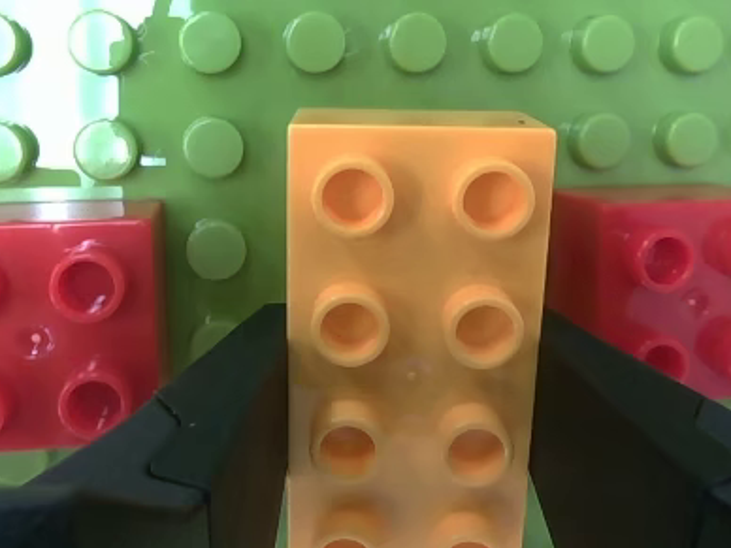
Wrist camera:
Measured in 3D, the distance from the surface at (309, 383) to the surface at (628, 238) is 5 cm.
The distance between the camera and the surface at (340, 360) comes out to 9 cm.
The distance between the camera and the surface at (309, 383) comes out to 10 cm.
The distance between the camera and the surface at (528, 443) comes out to 10 cm.
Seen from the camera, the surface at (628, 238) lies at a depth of 11 cm.
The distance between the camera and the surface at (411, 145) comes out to 9 cm.
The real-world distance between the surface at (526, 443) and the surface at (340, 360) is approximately 3 cm.
